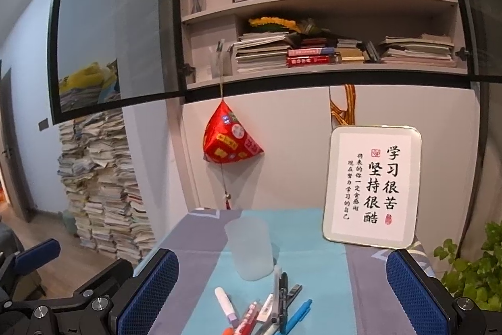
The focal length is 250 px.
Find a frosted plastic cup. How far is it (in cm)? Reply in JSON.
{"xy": [250, 249], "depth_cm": 39.3}
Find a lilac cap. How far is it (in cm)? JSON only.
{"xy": [232, 319], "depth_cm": 30.7}
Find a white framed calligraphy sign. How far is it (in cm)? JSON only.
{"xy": [374, 186], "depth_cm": 47.0}
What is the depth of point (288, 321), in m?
0.32
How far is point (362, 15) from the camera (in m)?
0.83
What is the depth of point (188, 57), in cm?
81.1
